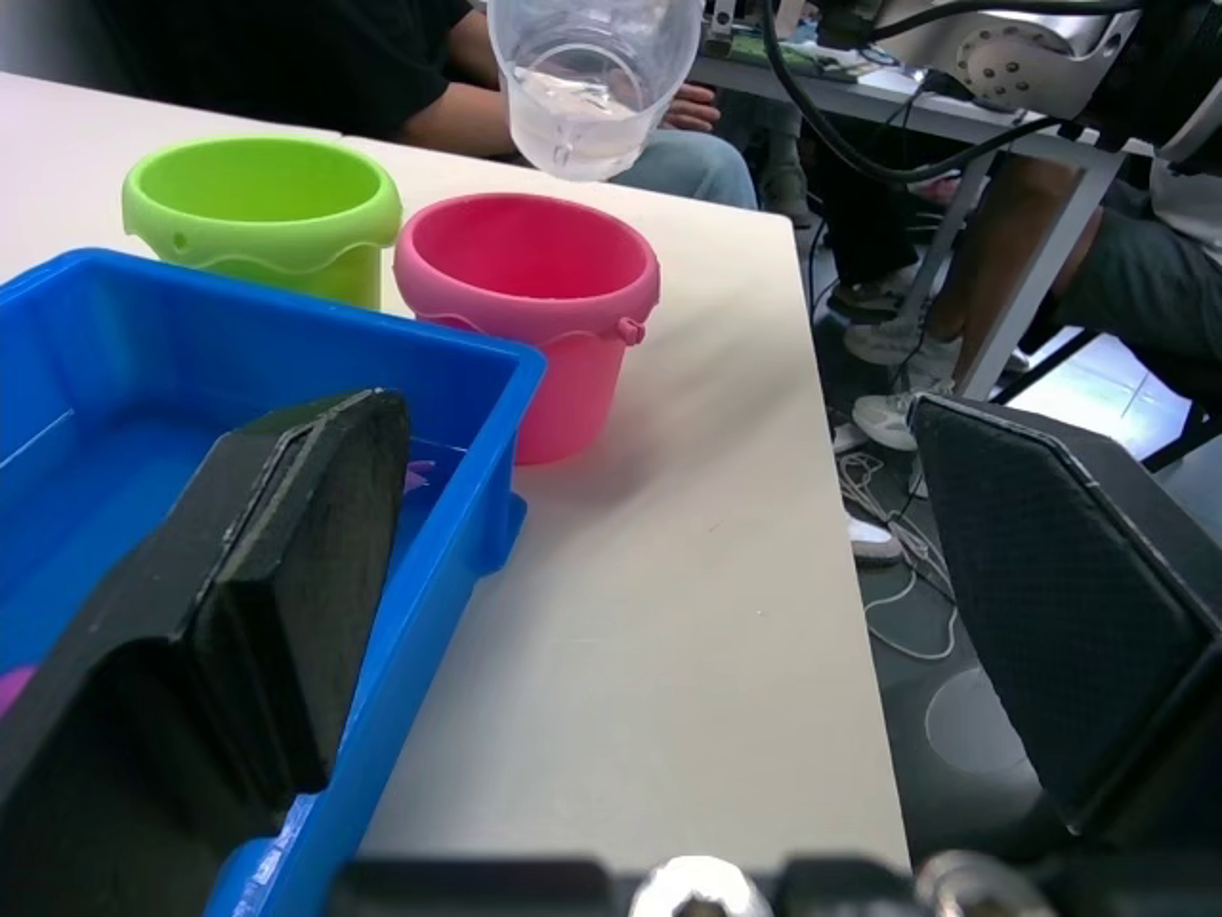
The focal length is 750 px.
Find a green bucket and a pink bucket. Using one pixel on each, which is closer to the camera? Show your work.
Green bucket: at (316, 230), depth ≈ 30.0 cm
Pink bucket: at (545, 272), depth ≈ 36.4 cm
Compare the depths: 30.0 < 36.4
Answer: green bucket
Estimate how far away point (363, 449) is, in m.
0.08
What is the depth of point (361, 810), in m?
0.19
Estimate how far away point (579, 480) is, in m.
0.33
